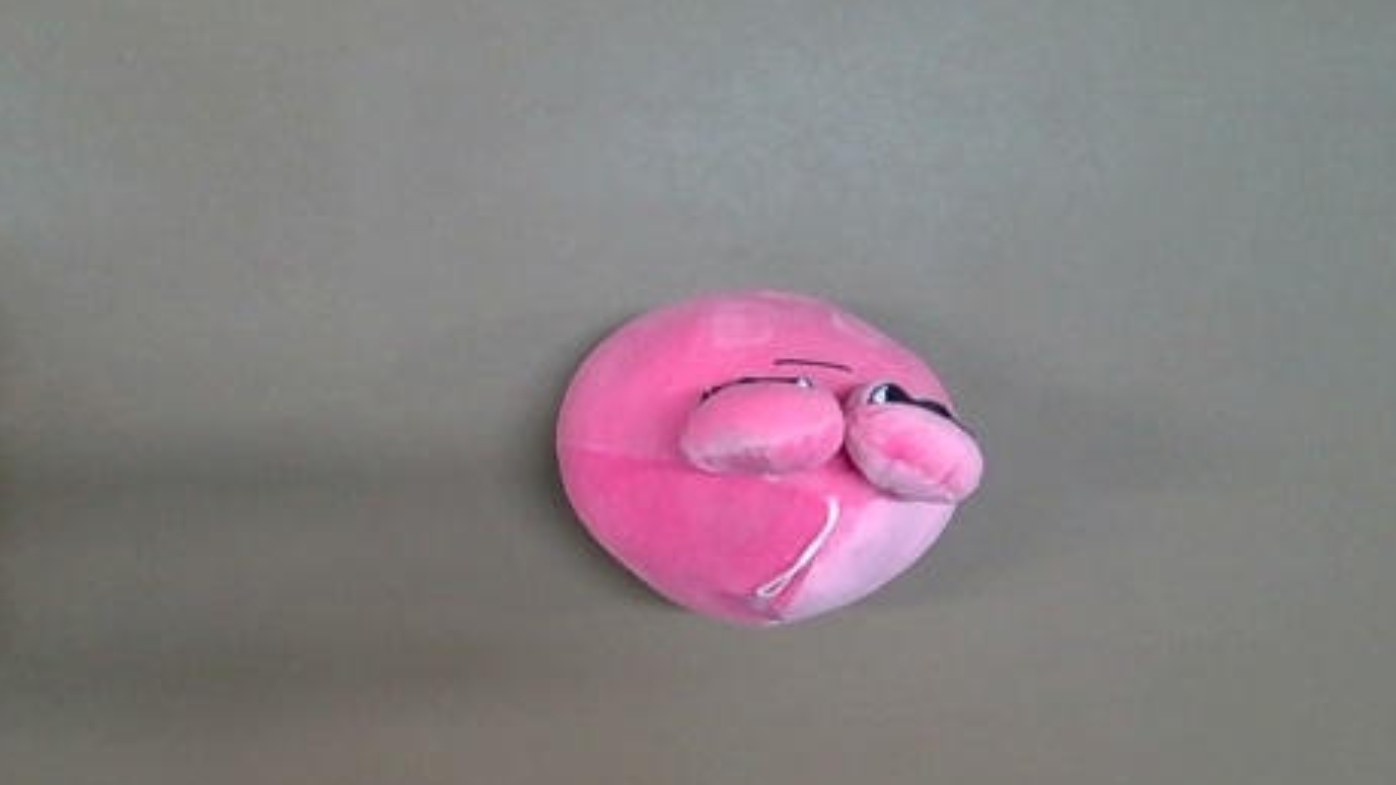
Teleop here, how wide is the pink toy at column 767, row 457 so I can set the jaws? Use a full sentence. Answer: Side to side, the width of the pink toy at column 767, row 457 is about 16.1 centimeters.
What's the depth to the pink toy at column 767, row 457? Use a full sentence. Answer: The depth of the pink toy at column 767, row 457 is 42.7 centimeters.
